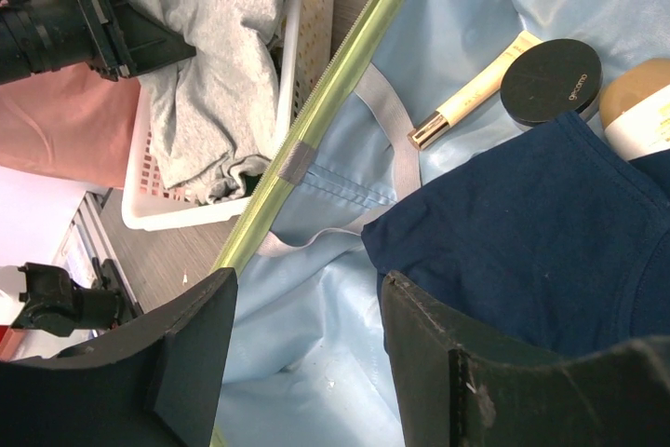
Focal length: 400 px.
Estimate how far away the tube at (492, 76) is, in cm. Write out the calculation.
True size ≈ 12.6 cm
Edge pixels: (414, 147), (536, 37)
Size in the image = √((536 - 414)² + (147 - 37)²) = 164 px
Distance = focal length · true size / size in the image = 400 · 12.6 / 164 = 30.7 cm
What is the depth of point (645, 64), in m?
0.250
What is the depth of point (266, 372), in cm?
36.6
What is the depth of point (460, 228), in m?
0.292
